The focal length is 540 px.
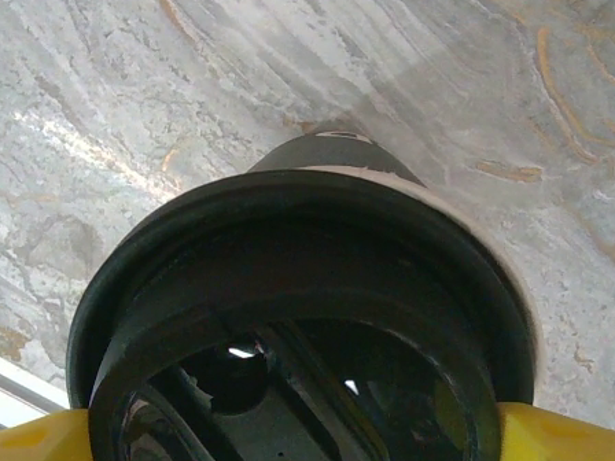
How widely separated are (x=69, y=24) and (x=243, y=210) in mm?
146

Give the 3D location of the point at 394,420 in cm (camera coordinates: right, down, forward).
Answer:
(1.5, 3.2, 9.0)

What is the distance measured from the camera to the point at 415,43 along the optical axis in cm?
18.8

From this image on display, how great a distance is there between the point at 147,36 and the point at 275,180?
0.130 metres

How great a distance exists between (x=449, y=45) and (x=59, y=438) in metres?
0.169

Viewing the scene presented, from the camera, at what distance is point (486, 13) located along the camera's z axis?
0.602ft

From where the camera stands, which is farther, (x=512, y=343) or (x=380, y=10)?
(x=380, y=10)

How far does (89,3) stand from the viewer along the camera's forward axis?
19.0 cm

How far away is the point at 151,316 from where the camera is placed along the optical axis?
0.275 feet

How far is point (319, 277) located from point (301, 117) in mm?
128

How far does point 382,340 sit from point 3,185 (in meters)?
0.194

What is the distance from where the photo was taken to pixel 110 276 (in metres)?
0.095

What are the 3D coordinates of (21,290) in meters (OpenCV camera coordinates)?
(-0.128, 0.027, 0.234)

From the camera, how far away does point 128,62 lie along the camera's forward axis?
197 millimetres

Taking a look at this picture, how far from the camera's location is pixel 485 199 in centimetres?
20.7

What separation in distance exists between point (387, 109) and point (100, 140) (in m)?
0.111

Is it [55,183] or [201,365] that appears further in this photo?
[55,183]

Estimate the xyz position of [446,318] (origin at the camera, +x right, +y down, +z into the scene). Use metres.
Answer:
(0.022, 0.014, 0.087)

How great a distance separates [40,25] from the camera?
0.635ft

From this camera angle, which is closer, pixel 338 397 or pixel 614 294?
pixel 338 397

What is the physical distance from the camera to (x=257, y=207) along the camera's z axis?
9.2cm
